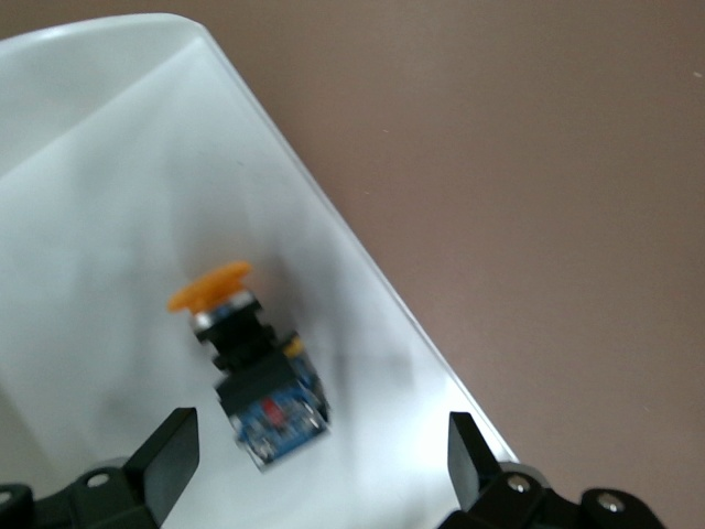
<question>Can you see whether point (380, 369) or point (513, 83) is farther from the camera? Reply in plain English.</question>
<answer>Farther: point (513, 83)</answer>
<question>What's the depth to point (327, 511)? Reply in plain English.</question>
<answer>Roughly 20.7 centimetres.</answer>
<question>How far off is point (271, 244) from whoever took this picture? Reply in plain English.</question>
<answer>Close to 20.9 centimetres.</answer>
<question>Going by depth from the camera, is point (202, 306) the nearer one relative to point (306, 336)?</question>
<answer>yes</answer>
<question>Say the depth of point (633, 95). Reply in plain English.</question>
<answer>40.8 centimetres from the camera.</answer>
